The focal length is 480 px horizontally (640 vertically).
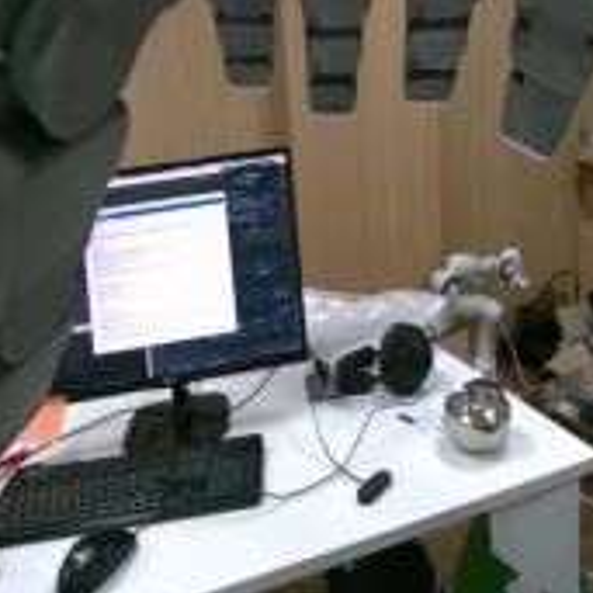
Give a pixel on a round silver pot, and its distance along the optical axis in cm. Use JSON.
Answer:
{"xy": [476, 417], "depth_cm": 79.0}

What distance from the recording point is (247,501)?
2.427ft

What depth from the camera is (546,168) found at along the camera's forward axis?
3.056m

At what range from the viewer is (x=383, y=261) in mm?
2712

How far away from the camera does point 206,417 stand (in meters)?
0.972

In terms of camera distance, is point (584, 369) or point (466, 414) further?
point (584, 369)

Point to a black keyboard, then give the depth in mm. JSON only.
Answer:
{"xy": [175, 483], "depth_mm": 791}

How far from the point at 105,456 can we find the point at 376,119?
2.071 meters

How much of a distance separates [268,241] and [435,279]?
1866 mm

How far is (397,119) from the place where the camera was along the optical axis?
2595mm

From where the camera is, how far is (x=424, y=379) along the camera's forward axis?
3.231 ft

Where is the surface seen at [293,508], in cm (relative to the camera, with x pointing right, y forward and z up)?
(-0.5, 72.7, -23.9)

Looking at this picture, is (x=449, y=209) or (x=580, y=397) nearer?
(x=580, y=397)

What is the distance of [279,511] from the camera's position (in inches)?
28.50

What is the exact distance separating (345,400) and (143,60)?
6.596 ft

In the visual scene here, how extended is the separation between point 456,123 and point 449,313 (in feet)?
6.500

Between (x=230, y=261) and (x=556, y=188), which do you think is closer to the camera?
(x=230, y=261)

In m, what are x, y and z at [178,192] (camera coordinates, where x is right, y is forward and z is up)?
(-0.231, 0.930, 0.154)

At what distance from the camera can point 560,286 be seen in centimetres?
318.3
